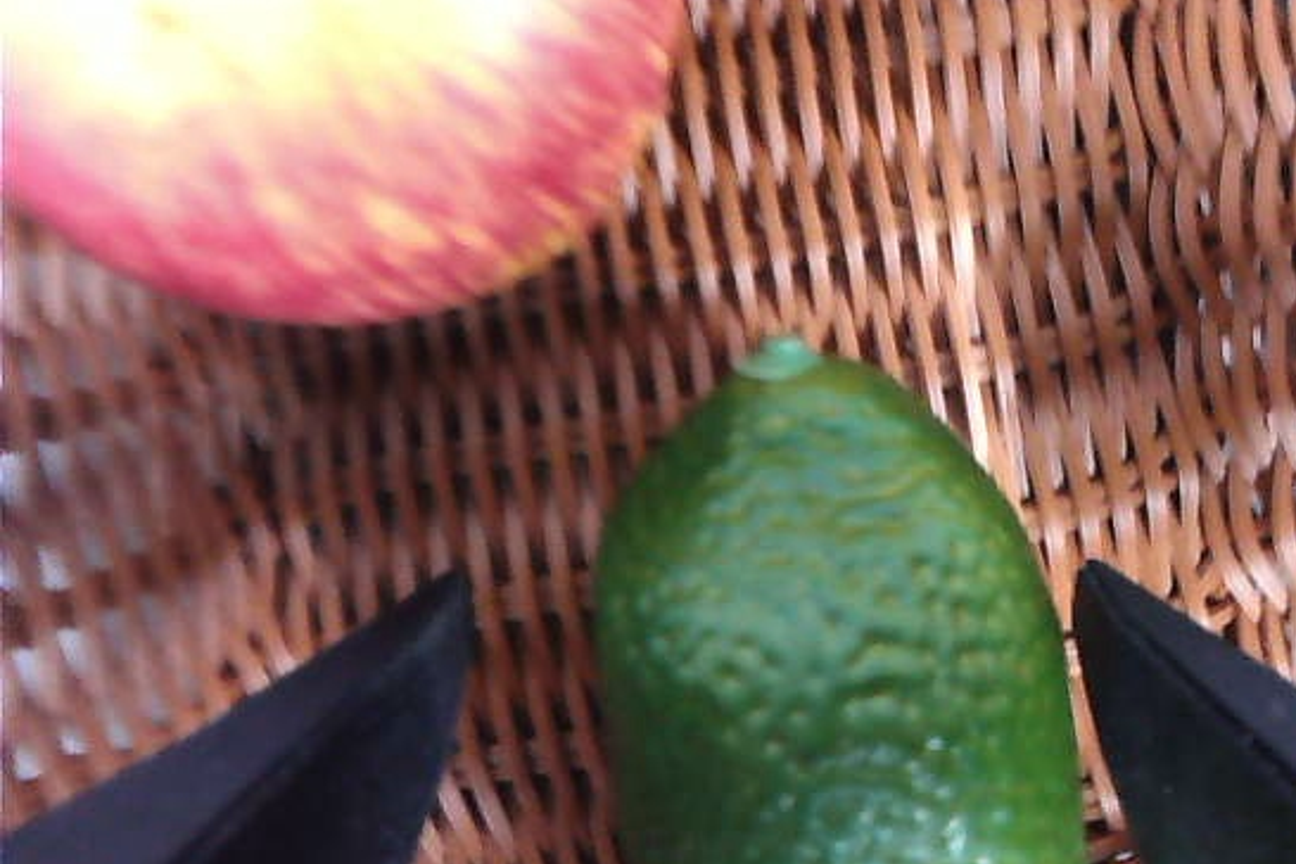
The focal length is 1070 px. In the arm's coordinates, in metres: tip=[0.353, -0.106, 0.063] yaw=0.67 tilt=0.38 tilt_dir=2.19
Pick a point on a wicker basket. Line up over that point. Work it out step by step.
Wicker basket: pixel (1185, 245)
Where the gripper would land: (785, 597)
Error right in the picture ≈ 0.058 m
Error up in the picture ≈ 0.043 m
Picture right, in the arm's axes = (cos(yaw), sin(yaw)) = (cos(0.67), sin(0.67)) = (0.784, 0.621)
Picture up, in the arm's axes = (-sin(yaw), cos(yaw)) = (-0.621, 0.784)
Move = error right · picture right + error up · picture up = 0.058 · (0.784, 0.621) + 0.043 · (-0.621, 0.784) = (0.019, 0.070) m
New position = tip + move = (0.353, -0.106) + (0.019, 0.070) = (0.372, -0.036) m
Distance to move = √(0.019² + 0.070²) = 0.073 m
Already lined up (within 0.02 m)? 0.073 ≥ 0.02, so no
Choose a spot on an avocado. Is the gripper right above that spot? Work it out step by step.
Avocado: pixel (831, 656)
Where the gripper would land: (785, 597)
Error right in the picture ≈ 0.004 m
Error up in the picture ≈ -0.002 m
Picture right, in the arm's axes = (cos(yaw), sin(yaw)) = (cos(0.67), sin(0.67)) = (0.784, 0.621)
Picture up, in the arm's axes = (-sin(yaw), cos(yaw)) = (-0.621, 0.784)
Move = error right · picture right + error up · picture up = 0.004 · (0.784, 0.621) + (-0.002) · (-0.621, 0.784) = (0.004, 0.001) m
New position = tip + move = (0.353, -0.106) + (0.004, 0.001) = (0.357, -0.105) m
Distance to move = √(0.004² + 0.001²) = 0.004 m
Lined up (within 0.02 m)? 0.004 < 0.02, so yes
